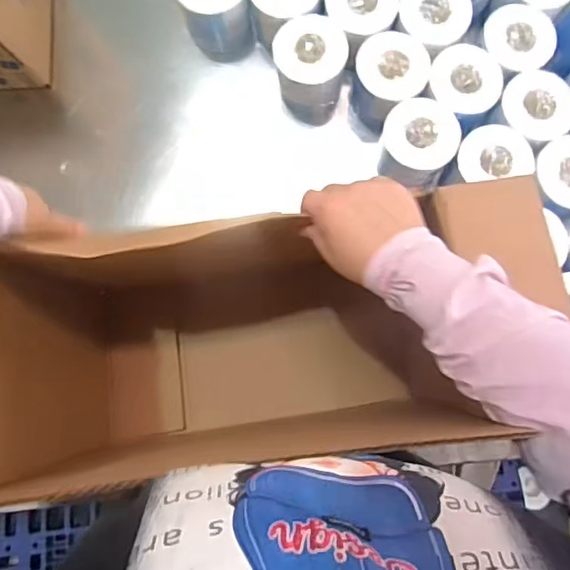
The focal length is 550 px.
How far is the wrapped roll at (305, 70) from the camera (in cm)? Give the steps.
Endpoints: (314, 13), (314, 127)
Actual size ≈ 16.5 cm
Size in the image = 127 − 13 = 114 px
Distance from the camera = focal length × actual size ÷ size in the image = 550 × 16.5 ÷ 114 = 79.6 cm
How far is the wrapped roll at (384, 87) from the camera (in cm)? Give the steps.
Endpoints: (380, 32), (380, 134)
Actual size ≈ 14.7 cm
Size in the image = 134 − 32 = 102 px
Distance from the camera = focal length × actual size ÷ size in the image = 550 × 14.7 ÷ 102 = 79.3 cm
